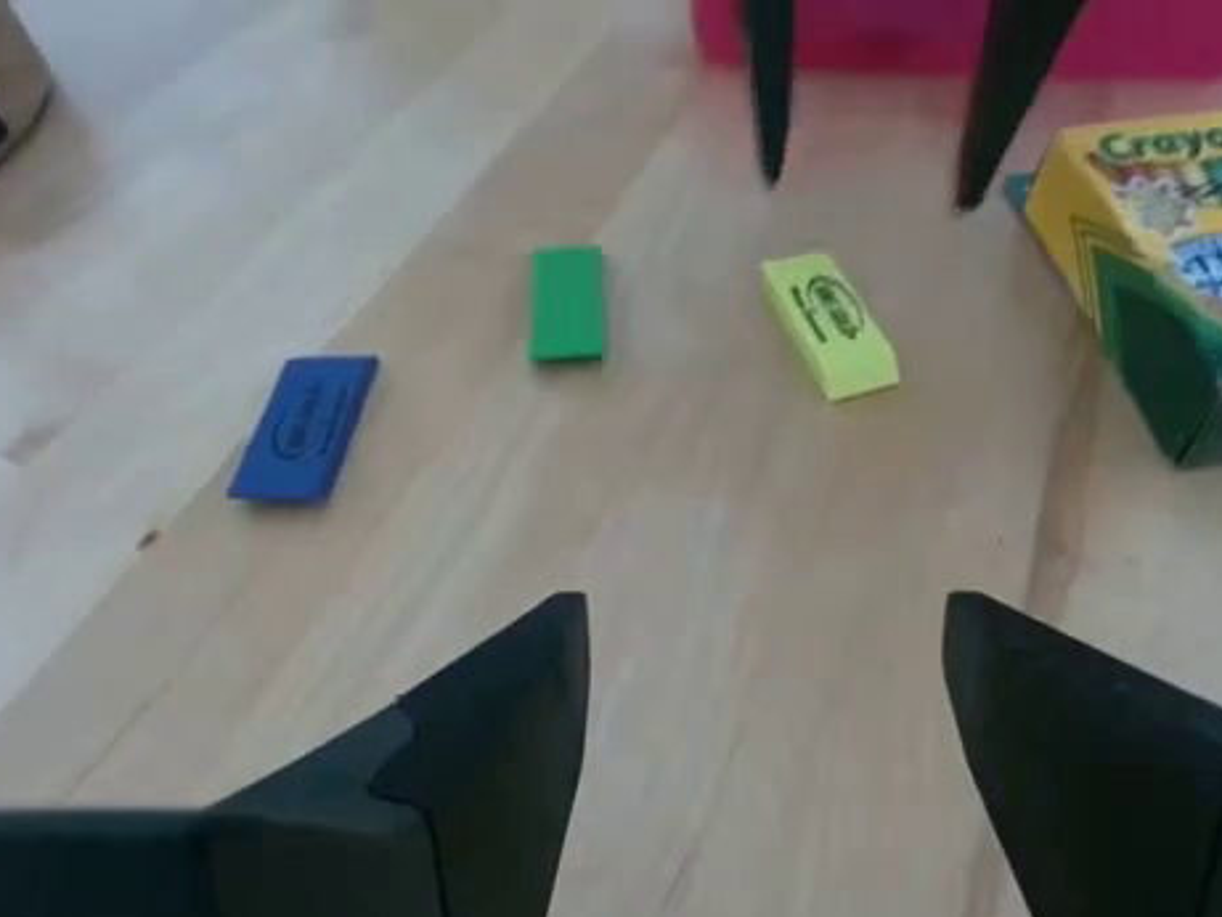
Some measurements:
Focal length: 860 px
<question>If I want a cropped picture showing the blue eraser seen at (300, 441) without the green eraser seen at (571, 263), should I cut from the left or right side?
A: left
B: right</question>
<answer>B: right</answer>
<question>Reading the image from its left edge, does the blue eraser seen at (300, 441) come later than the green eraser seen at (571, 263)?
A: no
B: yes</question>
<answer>A: no</answer>
